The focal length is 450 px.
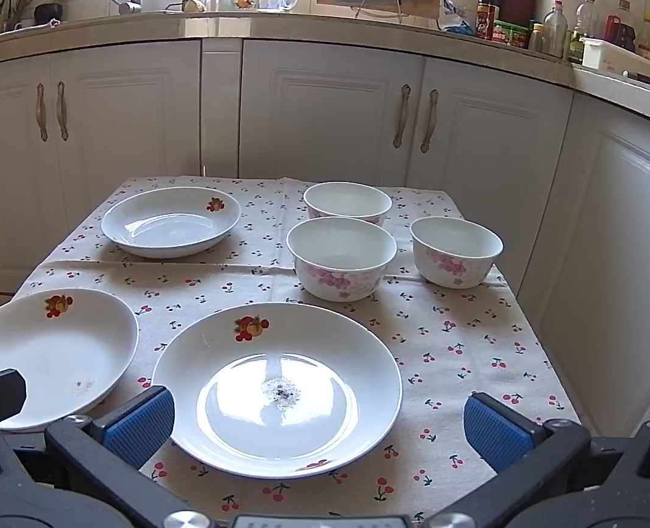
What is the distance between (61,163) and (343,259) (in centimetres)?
81.7

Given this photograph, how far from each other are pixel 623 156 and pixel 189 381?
0.846m

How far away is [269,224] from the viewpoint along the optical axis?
59.6cm

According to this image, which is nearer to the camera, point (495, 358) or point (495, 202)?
point (495, 358)

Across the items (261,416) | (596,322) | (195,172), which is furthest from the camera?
(195,172)

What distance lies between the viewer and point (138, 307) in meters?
0.416

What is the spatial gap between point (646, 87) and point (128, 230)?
0.839 meters

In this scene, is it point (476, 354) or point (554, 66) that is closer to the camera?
point (476, 354)

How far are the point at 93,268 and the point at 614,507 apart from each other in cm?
52.6

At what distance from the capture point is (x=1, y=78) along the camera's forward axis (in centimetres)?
79.8

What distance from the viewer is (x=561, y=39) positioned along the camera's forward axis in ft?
3.247

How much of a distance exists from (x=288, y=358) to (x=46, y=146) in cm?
90.6

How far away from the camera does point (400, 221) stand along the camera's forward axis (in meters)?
0.628

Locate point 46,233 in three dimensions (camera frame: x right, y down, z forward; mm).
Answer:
(-727, -90, 1016)

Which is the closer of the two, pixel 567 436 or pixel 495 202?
pixel 567 436

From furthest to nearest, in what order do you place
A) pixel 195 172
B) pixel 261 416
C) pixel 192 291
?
pixel 195 172, pixel 192 291, pixel 261 416

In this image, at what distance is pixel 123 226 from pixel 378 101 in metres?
0.594

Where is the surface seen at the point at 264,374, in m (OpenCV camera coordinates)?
(-0.048, 0.087, 0.345)

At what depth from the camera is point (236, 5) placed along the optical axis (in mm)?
1122

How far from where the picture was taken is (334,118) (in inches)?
36.17

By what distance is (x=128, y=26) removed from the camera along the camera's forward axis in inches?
29.66

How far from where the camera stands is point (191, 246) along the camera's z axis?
1.559 ft

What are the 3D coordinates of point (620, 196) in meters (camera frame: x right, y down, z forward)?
(0.576, -0.140, 0.738)
